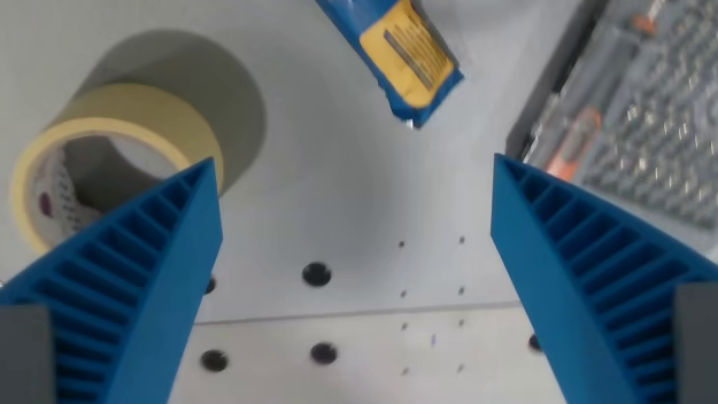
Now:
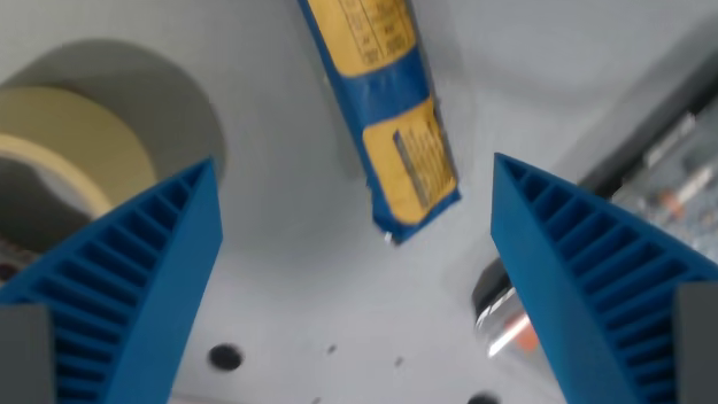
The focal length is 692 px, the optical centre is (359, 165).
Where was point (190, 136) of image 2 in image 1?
[230, 92]
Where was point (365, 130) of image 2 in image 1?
[361, 37]
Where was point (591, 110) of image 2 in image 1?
out of view
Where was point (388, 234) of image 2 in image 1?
[409, 121]
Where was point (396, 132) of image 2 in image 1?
[385, 31]
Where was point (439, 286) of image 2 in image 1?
[473, 162]
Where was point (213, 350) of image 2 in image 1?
[305, 271]
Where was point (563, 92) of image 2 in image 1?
out of view
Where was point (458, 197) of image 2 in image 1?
[461, 77]
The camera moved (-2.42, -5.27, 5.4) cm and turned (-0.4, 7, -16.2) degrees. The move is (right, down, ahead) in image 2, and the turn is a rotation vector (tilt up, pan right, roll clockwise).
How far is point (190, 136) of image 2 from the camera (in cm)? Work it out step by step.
In image 1: (230, 92)
Lens distortion: small
Without the rotation = (230, 92) rotated by (0.4, -7, 16.2) degrees = (168, 39)
Disparity in y = 39 - 136 = -97 px
Pixels from centre = 39 - 165 = -126 px
Depth = (focal length * move down - pixels from centre * move ahead) / disparity = (692 * (-5.27) - (-126) * 5.4) / (-97) = (-3646.84 - (-680.4)) / (-97) = -2966.44 / (-97) = 30.6 cm
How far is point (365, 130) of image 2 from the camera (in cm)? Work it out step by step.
In image 1: (361, 37)
Lens distortion: small
Without the rotation = (361, 37) rotated by (0.4, -7, 16.2) degrees = (314, 25)
Disparity in y = 25 - 130 = -105 px
Pixels from centre = 25 - 165 = -140 px
Depth = (focal length * move down - pixels from centre * move ahead) / disparity = (692 * (-5.27) - (-140) * 5.4) / (-105) = (-3646.84 - (-756)) / (-105) = -2890.84 / (-105) = 27.5 cm
